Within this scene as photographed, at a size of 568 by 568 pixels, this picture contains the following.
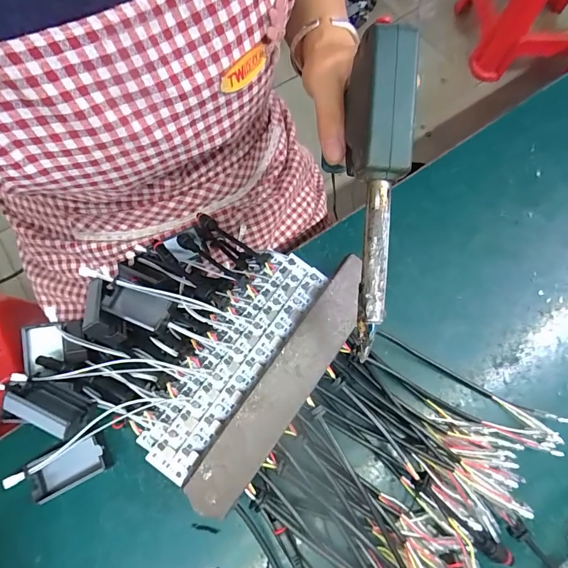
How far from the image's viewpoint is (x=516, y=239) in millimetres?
339

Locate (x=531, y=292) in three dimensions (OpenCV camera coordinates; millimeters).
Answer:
(220, 8, 329)

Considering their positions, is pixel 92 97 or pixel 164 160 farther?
pixel 164 160

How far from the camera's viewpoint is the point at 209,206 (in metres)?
0.391

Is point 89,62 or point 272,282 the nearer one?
point 89,62

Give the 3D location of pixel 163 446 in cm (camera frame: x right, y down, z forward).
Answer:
(-8.5, 11.5, 26.1)

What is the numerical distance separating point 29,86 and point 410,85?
0.197 metres

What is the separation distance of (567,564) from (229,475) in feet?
0.790

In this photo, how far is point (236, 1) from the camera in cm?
21.9

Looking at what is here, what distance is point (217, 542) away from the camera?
0.872ft

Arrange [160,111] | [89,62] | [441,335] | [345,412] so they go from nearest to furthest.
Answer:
[89,62] → [160,111] → [345,412] → [441,335]

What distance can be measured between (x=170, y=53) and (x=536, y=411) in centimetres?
35.9

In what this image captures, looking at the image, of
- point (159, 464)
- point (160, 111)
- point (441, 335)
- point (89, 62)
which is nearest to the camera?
point (89, 62)

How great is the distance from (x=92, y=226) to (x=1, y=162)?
0.167m

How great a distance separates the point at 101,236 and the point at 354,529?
34.5 centimetres

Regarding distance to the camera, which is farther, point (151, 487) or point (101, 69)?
point (151, 487)

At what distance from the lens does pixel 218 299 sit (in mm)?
298

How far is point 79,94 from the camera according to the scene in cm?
20.4

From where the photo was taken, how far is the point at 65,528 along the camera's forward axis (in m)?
0.266

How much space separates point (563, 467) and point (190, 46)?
0.391 metres

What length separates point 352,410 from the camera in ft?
0.935

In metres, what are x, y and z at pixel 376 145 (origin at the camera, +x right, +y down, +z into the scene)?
(0.050, -0.075, 0.200)

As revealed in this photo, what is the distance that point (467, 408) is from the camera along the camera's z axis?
296 mm
